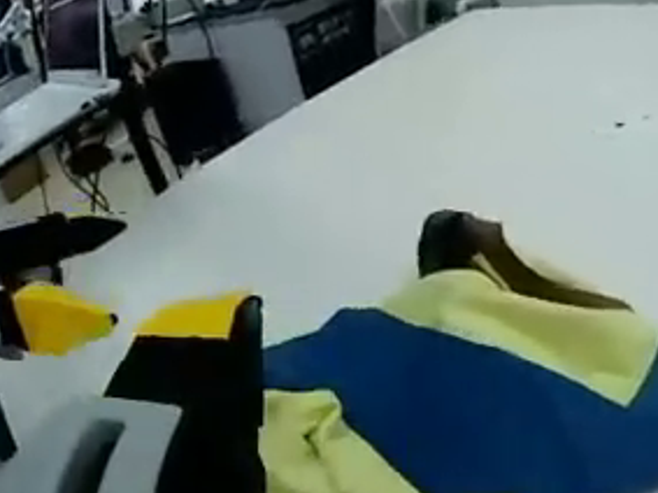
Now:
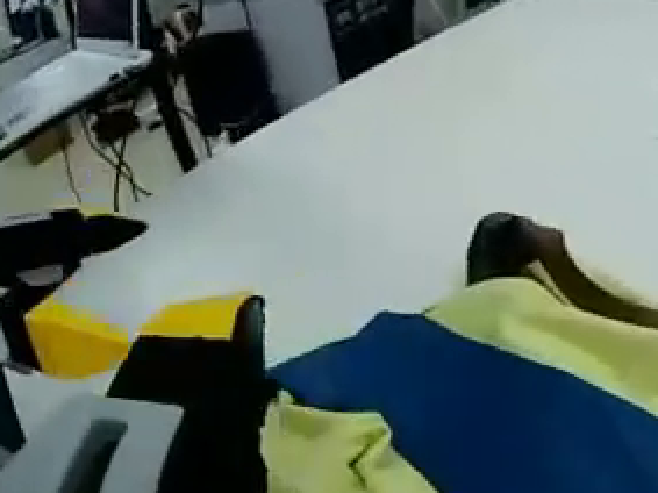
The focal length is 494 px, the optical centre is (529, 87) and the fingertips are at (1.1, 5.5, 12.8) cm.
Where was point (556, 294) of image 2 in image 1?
[498, 281]
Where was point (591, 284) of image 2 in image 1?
[529, 271]
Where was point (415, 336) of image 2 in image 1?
[370, 327]
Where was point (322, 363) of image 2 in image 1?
[286, 356]
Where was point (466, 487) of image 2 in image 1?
[415, 459]
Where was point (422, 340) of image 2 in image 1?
[376, 330]
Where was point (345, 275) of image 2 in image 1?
[307, 278]
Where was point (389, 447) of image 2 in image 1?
[340, 420]
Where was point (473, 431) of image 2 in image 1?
[418, 406]
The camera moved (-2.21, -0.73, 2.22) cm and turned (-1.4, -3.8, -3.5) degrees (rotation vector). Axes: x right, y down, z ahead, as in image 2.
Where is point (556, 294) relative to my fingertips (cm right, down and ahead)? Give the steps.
Match in image 1: (498, 281)
Lens distortion: too large to triangulate
Estimated depth ≈ 26.3 cm
Right of the camera ≈ 1.5 cm
Down from the camera ≈ 11.8 cm
Offset = (right, down, depth) − fingertips = (1.5, 11.8, 26.3) − (1.1, 5.5, 12.8) = (0.4, 6.3, 13.5) cm
If I closed now, would that point be between the fingertips? no
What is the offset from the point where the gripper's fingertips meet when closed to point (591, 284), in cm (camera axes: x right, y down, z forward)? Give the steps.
Match in image 1: (529, 271)
Lens distortion: too large to triangulate
Estimated depth ≈ 25.7 cm
Right of the camera ≈ 3.4 cm
Down from the camera ≈ 11.0 cm
Offset = (right, down, depth) − fingertips = (3.4, 11.0, 25.7) − (1.1, 5.5, 12.8) = (2.3, 5.5, 12.9) cm
If I closed now, would that point be between the fingertips? no
